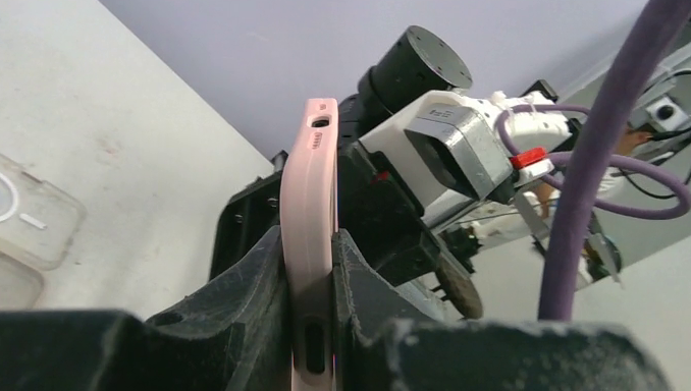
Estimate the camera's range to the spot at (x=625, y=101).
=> about 8.9 cm
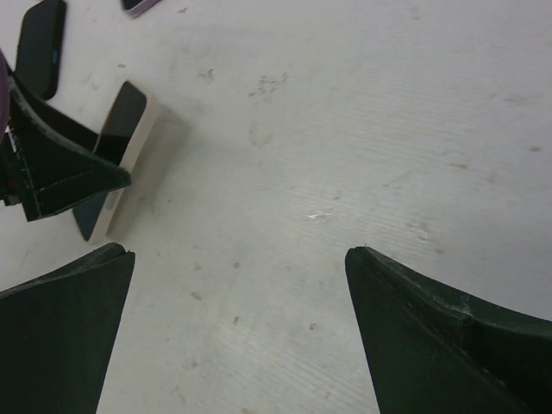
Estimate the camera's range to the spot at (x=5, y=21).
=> about 53.1 cm
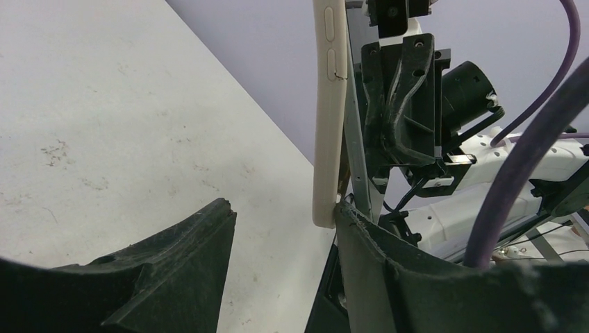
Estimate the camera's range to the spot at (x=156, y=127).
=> about 43.9 cm
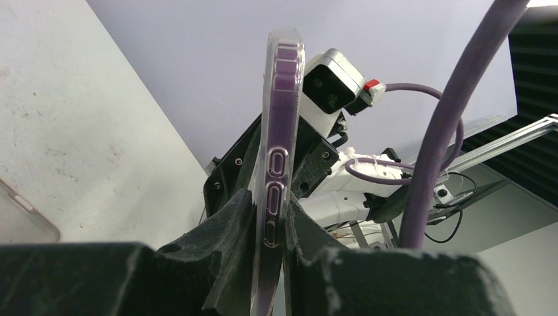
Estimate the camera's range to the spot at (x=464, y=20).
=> about 75.1 cm
